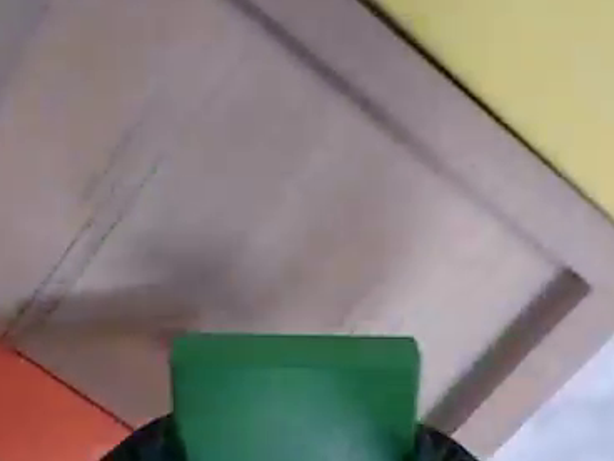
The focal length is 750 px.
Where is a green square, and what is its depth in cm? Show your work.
Position in the image: (297, 425)
Endpoints: (182, 440), (412, 445)
Size in pixels = √((412 − 182)² + (445 − 440)²) = 230 px
Actual size ≈ 3.7 cm
Distance from the camera = focal length × actual size / size in pixels = 750 × 3.7 / 230 = 12.1 cm
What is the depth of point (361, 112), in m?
0.127
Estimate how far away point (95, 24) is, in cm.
12.2
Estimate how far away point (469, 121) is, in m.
0.125
